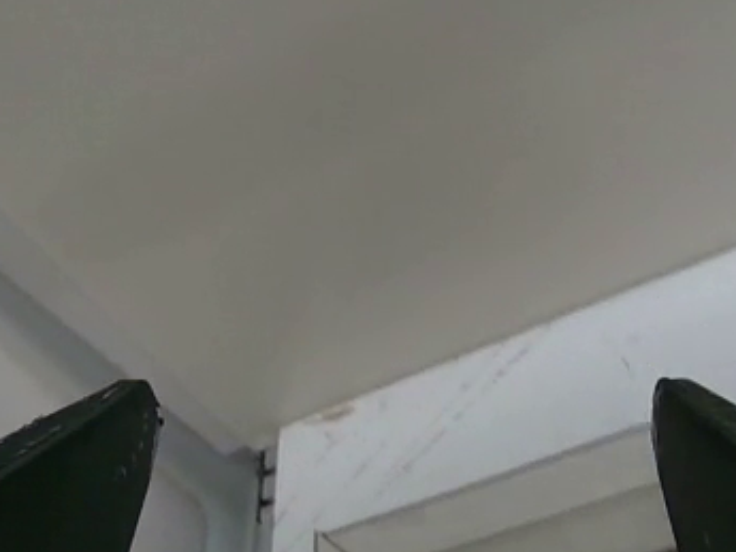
How far is point 62,120 from me, looking through this camera? [centimeters] Answer: Estimated at 52.1 centimeters.
What depth would a depth sensor at the camera report for point 1,301? [centimeters] Answer: Roughly 63.5 centimeters from the viewpoint.
What's the depth to point 295,201? [centimeters] Answer: Roughly 55.9 centimeters from the viewpoint.
Please give distance of point 1,301 from point 391,256. [centimeters] Answer: Around 29.2 centimeters.
I'd like to know the distance between point 489,431 and point 295,201. [centimeters] Answer: About 21.2 centimeters.
Which object has the greater depth, point 711,506 or point 489,431? Answer: My answer is point 489,431.
Is the camera more than 30 centimeters away from point 397,391? Write 1 for yes and 0 for no. Answer: 1
